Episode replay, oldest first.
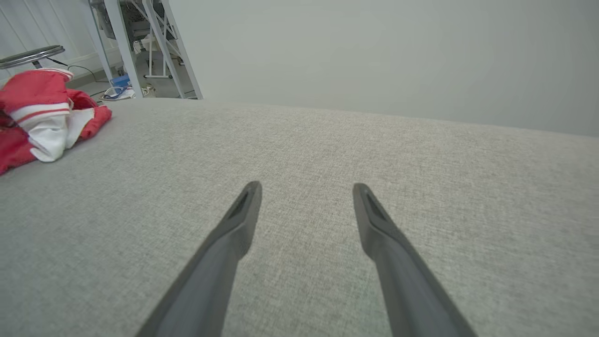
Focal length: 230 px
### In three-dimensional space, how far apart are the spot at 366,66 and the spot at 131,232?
473mm.

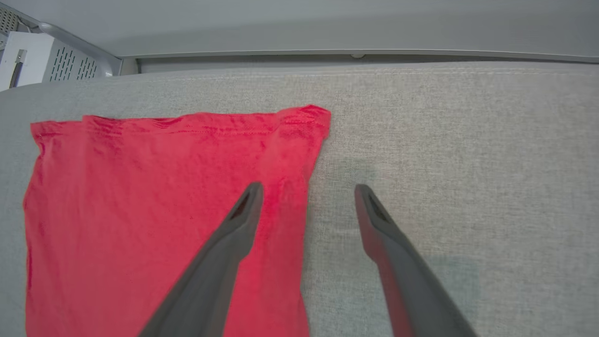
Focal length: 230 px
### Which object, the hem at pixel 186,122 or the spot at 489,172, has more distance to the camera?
The hem at pixel 186,122.

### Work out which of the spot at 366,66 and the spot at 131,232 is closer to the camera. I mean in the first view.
The spot at 131,232.

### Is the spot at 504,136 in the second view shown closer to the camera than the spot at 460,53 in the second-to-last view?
Yes.

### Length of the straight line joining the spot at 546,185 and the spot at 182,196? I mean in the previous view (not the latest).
259mm.

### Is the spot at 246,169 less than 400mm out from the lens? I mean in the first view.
Yes.

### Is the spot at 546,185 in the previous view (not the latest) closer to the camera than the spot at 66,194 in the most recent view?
Yes.

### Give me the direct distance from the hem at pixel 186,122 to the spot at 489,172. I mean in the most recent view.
251mm.

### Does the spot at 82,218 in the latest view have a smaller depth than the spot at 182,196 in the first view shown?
No.

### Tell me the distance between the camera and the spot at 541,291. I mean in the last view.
142mm.

